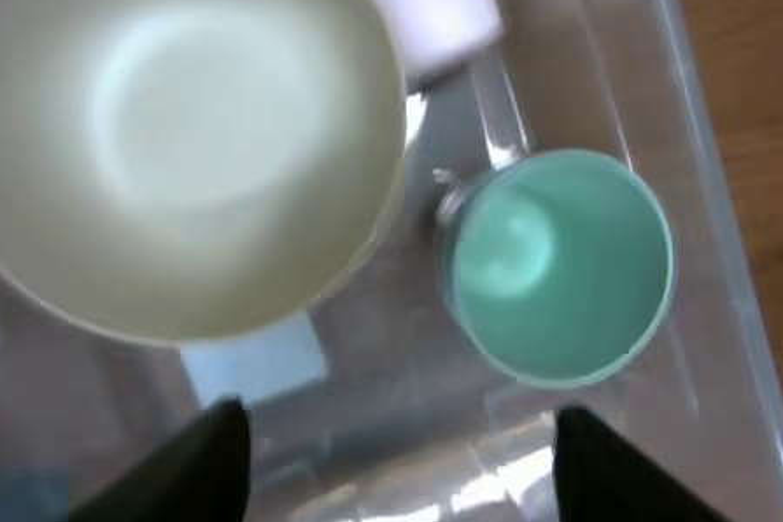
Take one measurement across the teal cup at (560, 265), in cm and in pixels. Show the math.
Physical span ≈ 8.8 cm
Opposite edges: (560, 151), (560, 387)
Span in the image = 387 - 151 = 236 px
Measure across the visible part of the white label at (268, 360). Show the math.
Physical span ≈ 7.2 cm
Opposite edges: (191, 384), (319, 345)
Span in the image = √((319 - 191)² + (384 - 345)²) = 134 px
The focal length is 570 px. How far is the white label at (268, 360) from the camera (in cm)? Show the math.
Distance = focal length · physical span / span in the image = 570 · 7.2 / 134 = 30.6 cm
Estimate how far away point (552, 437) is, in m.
0.326
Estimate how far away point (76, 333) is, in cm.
30.3
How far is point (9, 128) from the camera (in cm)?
22.5
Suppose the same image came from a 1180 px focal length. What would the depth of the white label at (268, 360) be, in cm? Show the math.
Distance = focal length · physical span / span in the image = 1180 · 7.2 / 134 = 63.4 cm
